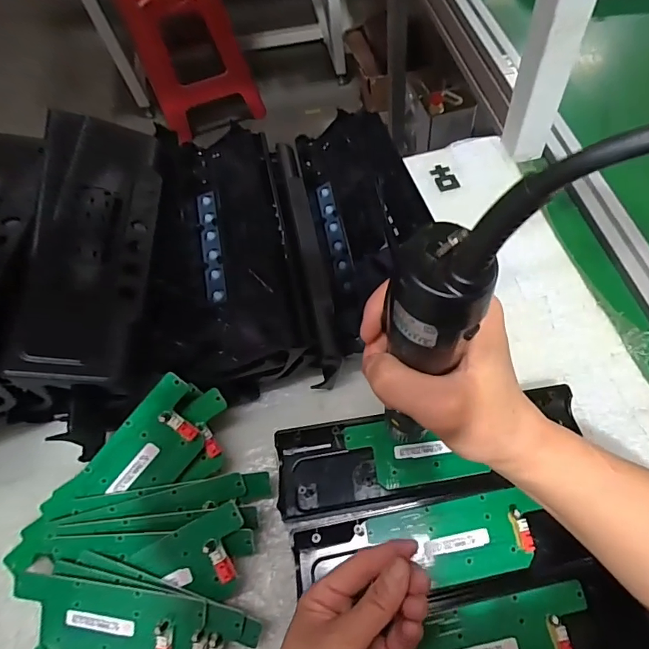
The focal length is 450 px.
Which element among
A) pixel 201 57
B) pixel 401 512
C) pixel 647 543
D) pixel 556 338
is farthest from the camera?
pixel 201 57

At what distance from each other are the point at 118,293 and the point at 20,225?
0.374 ft

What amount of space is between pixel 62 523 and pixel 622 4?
3.988 feet

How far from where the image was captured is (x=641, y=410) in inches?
14.02

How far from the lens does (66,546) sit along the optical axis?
1.149ft

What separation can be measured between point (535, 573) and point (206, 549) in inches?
9.06

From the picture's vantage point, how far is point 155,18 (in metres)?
1.520

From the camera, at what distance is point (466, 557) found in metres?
0.315

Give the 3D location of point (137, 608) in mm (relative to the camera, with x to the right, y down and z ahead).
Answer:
(-119, 188, 324)

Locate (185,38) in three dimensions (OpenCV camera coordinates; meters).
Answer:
(-0.440, -0.953, 1.590)

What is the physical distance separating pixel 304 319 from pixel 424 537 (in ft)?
0.614

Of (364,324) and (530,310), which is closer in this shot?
(364,324)

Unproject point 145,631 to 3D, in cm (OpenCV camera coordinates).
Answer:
(-11.6, 20.7, 32.8)

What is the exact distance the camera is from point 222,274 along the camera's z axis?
1.300 ft

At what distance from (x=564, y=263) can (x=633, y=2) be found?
800 millimetres

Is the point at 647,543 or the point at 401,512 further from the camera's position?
the point at 401,512

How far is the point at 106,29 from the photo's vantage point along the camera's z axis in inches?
65.15

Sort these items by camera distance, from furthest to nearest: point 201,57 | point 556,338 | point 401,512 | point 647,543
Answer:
point 201,57 > point 556,338 > point 401,512 > point 647,543

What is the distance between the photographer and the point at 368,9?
1943 mm

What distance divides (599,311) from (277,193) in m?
0.330

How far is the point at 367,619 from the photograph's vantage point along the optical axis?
0.242m

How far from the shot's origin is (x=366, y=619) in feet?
0.793

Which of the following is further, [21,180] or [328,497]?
[21,180]
